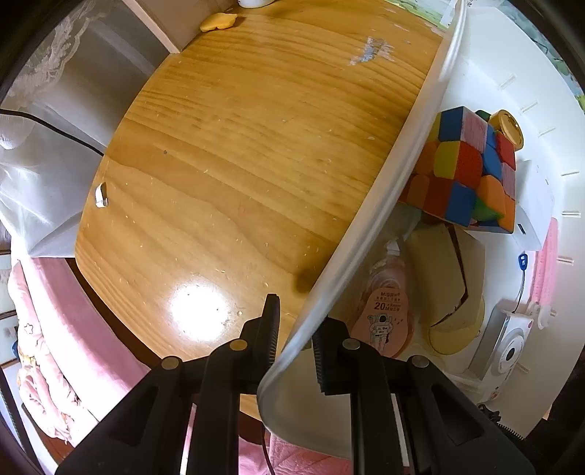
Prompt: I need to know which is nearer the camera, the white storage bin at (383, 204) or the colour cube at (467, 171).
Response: the white storage bin

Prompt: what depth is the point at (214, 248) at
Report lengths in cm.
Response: 20.4 centimeters

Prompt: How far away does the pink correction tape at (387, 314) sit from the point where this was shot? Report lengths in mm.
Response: 166 millimeters

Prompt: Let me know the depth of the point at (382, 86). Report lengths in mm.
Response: 181 millimeters

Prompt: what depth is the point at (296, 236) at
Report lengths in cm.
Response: 19.6 centimeters

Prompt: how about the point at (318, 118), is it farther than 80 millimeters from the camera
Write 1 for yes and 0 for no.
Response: 1

